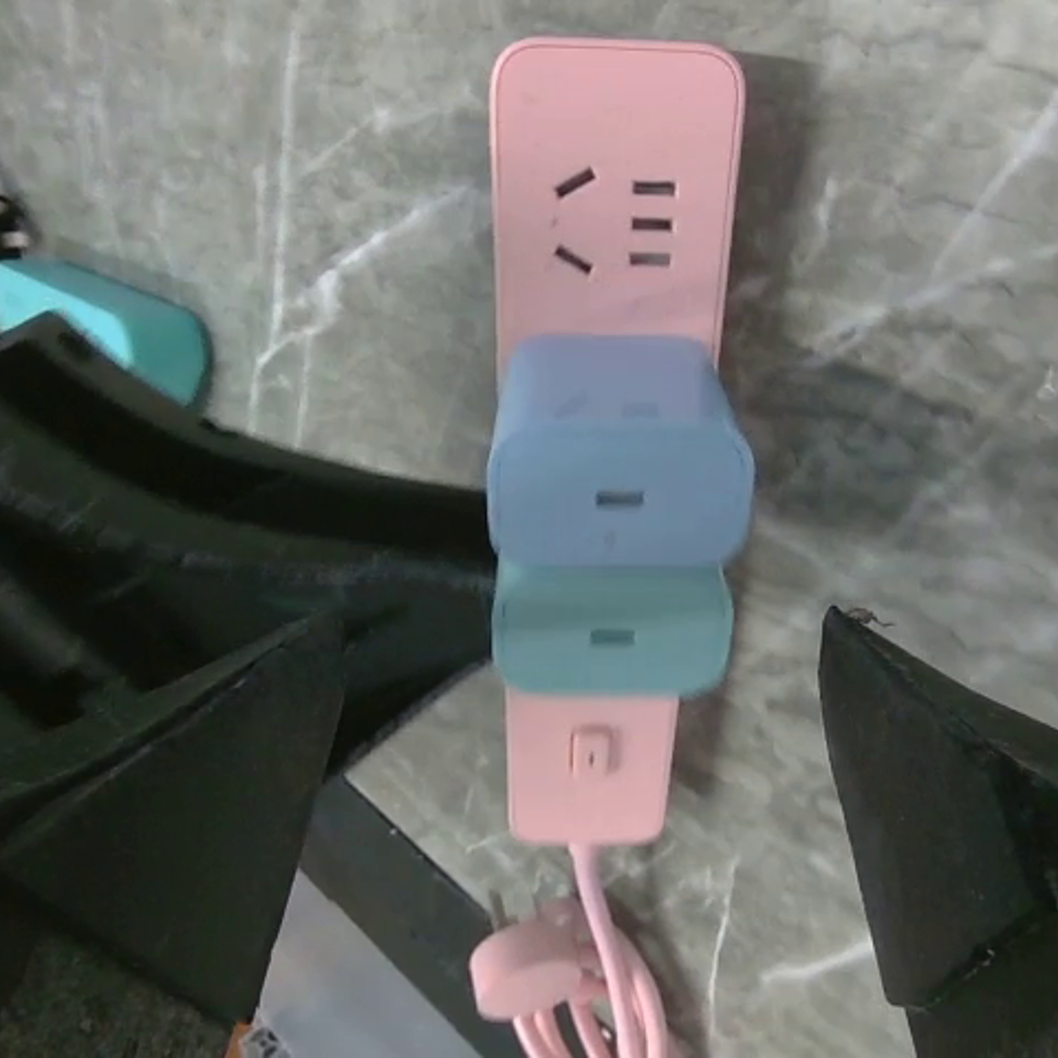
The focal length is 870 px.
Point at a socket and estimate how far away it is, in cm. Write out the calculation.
Location: (618, 133)
Opposite edges: (494, 203), (732, 203)
Size in the image = 732 - 494 = 238 px
Real size ≈ 4.3 cm
Distance = focal length · real size / size in the image = 870 · 4.3 / 238 = 15.7 cm
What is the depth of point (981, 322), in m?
0.15
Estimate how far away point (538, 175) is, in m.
0.15
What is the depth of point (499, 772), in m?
0.33
